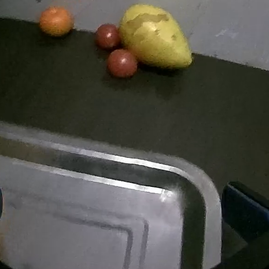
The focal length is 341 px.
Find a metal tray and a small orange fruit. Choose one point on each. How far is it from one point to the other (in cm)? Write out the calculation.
Metal tray: pixel (195, 179), depth ≈ 20.8 cm
Small orange fruit: pixel (55, 21), depth ≈ 30.9 cm
Offset across the image ≈ 16.2 cm
Depth offset = 30.9 − 20.8 = 10.1 cm
Total distance = √(offset across the image² + depth offset²) = √(16.2² + 10.1²) = 19.1 cm
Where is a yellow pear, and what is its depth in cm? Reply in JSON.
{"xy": [153, 41], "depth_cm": 27.1}
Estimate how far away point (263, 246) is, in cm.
6.9
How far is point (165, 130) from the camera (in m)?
0.255
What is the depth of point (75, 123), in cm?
25.1
